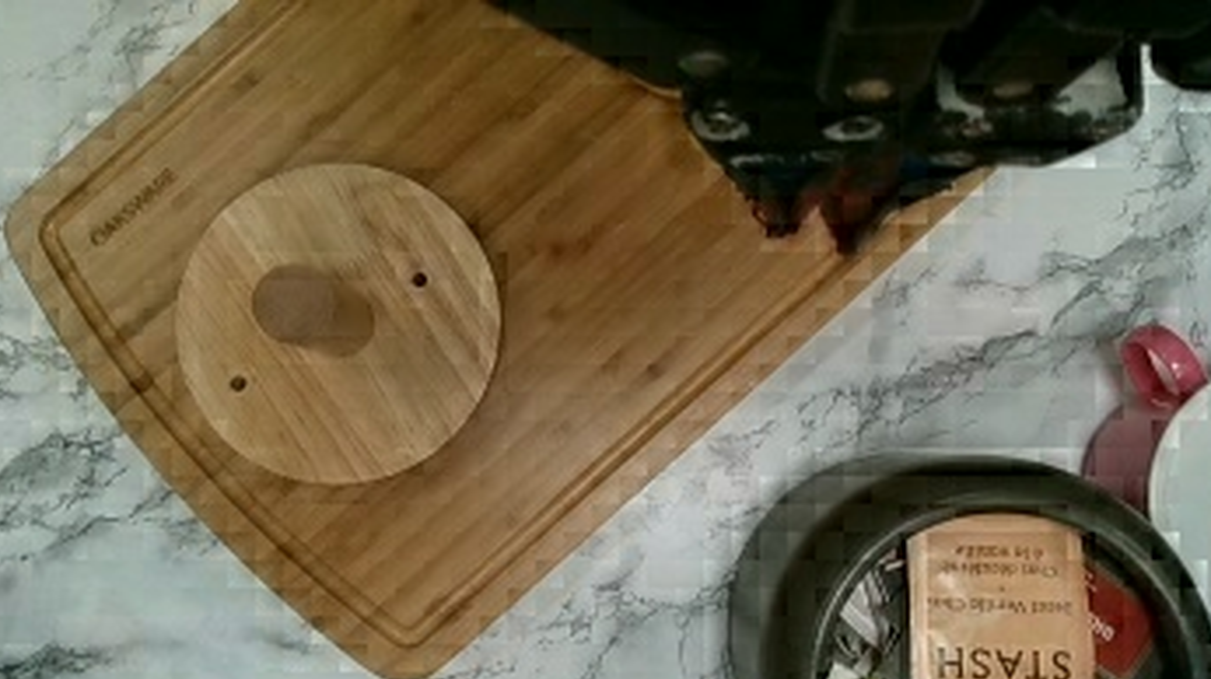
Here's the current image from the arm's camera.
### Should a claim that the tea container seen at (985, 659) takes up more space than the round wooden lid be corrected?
yes

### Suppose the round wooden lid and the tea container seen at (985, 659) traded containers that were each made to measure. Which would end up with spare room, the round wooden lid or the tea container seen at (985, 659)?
the tea container

